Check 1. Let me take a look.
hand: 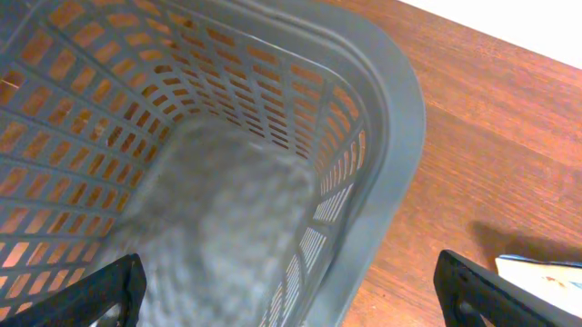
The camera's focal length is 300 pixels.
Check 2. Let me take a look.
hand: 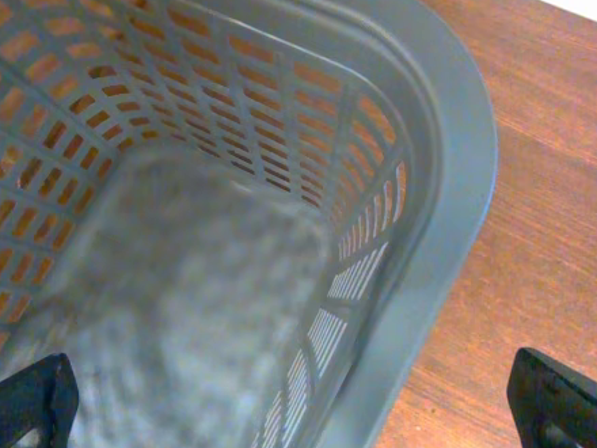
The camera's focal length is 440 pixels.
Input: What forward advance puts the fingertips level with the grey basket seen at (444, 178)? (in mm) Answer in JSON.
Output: {"answer_mm": 61}
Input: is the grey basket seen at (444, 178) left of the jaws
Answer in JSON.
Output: {"answer": false}
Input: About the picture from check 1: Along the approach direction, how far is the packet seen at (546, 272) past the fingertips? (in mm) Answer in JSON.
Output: {"answer_mm": 200}
